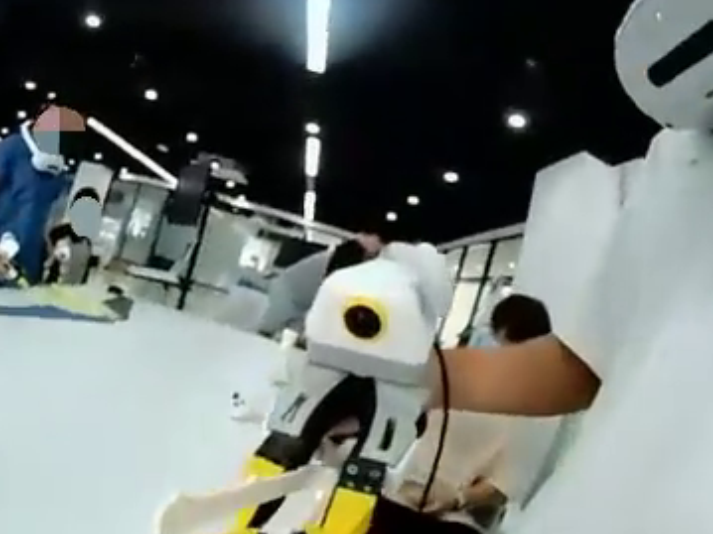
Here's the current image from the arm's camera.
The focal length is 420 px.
Looking at the surface at (130, 310) and the surface at (539, 88), the one further back is the surface at (539, 88).
From the surface at (572, 229) to the surface at (497, 473) it is 1.91 m.
Of the two, the surface at (572, 229) and the surface at (412, 479), the one nearest the camera is the surface at (412, 479).
Relative to the camera, the surface at (237, 223) sits at a depth of 6.01 m.
From the surface at (237, 223) to the surface at (539, 88) it is 4.57 m.
